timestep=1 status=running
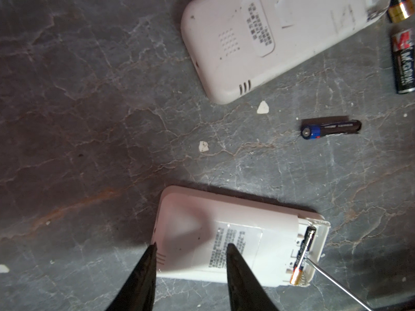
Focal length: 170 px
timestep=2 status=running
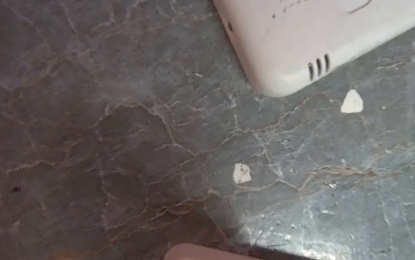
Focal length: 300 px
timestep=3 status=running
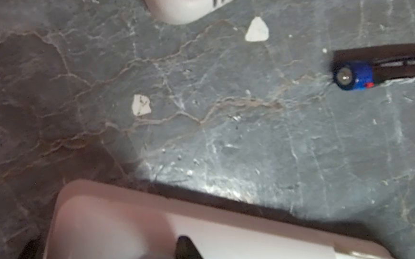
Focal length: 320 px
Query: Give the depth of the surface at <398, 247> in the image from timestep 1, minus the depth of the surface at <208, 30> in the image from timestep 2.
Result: 2.9 in
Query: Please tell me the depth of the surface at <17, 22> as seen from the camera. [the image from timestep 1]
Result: 3.2 in
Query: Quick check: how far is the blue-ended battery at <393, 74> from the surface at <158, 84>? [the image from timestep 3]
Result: 3.2 in
